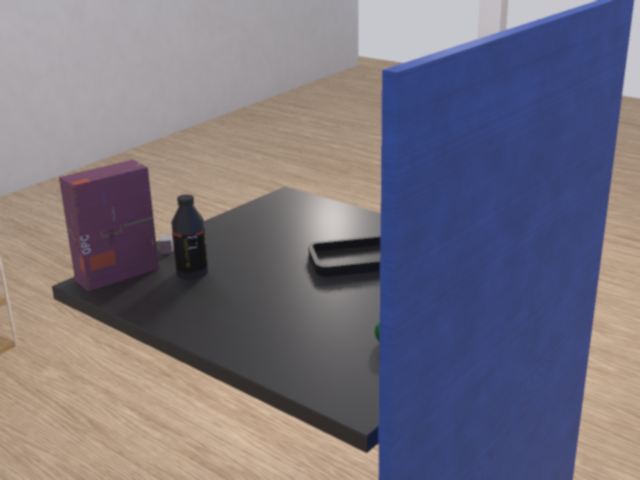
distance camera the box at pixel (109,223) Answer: Approximately 1.51 m.
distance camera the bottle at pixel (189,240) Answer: Approximately 1.52 m.
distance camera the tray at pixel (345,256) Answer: Approximately 1.63 m.
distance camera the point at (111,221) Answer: Approximately 1.51 m.
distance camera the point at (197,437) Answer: Approximately 2.41 m.
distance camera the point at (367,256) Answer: Approximately 1.62 m.
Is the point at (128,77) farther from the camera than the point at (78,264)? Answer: Yep.
